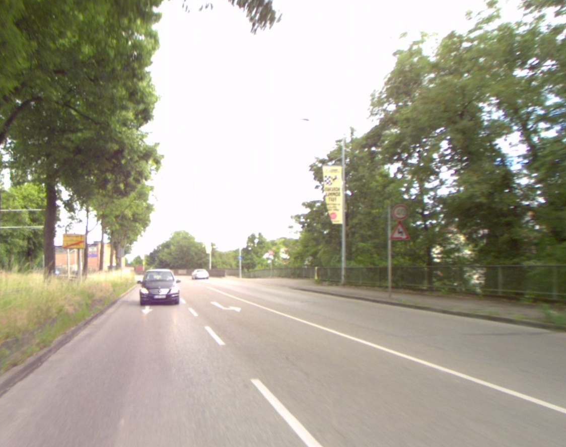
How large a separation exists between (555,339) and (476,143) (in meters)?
9.85

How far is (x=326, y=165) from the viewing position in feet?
112

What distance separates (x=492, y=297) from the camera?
1819cm

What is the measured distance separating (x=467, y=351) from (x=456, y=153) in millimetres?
10689

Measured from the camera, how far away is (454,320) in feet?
47.7

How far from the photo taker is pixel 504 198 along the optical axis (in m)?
18.9

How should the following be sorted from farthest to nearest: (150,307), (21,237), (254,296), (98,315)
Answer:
(21,237)
(254,296)
(150,307)
(98,315)

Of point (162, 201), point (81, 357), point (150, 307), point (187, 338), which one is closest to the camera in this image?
point (81, 357)

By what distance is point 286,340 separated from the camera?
409 inches

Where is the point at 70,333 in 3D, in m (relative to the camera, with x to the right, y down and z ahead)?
(-5.07, 2.61, 9.95)

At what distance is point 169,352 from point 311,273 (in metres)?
36.9

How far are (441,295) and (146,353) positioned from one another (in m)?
14.9

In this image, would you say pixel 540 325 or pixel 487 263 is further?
pixel 487 263

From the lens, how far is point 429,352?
9.29 m

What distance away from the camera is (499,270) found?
19.7 m

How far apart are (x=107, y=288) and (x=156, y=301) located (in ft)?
10.1

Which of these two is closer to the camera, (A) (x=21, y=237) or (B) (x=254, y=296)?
(B) (x=254, y=296)

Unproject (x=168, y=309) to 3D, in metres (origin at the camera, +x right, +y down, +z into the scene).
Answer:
(-4.68, 3.45, 17.90)

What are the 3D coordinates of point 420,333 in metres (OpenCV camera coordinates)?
(2.99, 2.62, 11.79)

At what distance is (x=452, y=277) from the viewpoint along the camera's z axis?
70.8 ft

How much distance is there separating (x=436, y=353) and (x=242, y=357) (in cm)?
354

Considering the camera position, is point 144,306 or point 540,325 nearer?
point 540,325

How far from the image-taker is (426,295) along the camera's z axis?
21724mm
